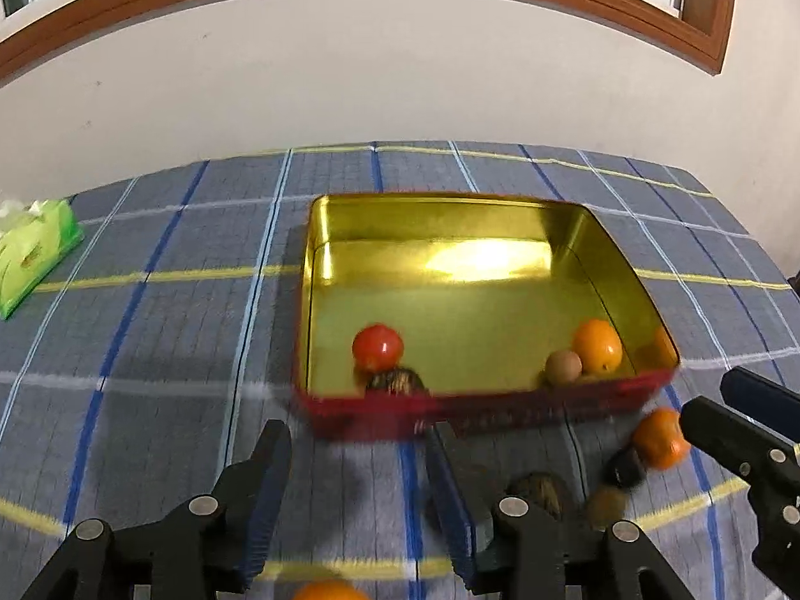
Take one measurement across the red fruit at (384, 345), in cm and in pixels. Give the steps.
True size: about 2.9 cm
Edge pixels: (353, 353), (402, 342)
Size in the image = sqrt((402 - 353)^2 + (353 - 342)^2) = 50 px
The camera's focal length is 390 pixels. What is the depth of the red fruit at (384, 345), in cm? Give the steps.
Distance = focal length * true size / size in the image = 390 * 2.9 / 50 = 22.6 cm
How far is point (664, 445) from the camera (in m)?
0.17
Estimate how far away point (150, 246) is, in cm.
33.6
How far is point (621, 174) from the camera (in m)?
0.44
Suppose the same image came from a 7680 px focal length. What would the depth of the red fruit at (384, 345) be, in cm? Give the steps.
Distance = focal length * true size / size in the image = 7680 * 2.9 / 50 = 445.4 cm
